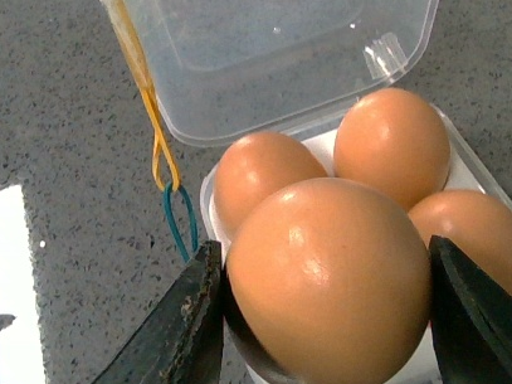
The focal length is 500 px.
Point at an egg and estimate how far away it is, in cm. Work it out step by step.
Location: (328, 271)
Edges: (229, 288), (429, 288)
Size in pixels = 429 - 229 = 200 px
Physical size ≈ 3.5 cm
Distance = focal length × physical size / size in pixels = 500 × 3.5 / 200 = 8.8 cm
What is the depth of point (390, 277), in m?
0.08
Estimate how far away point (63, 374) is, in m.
0.19
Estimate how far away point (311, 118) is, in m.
0.22
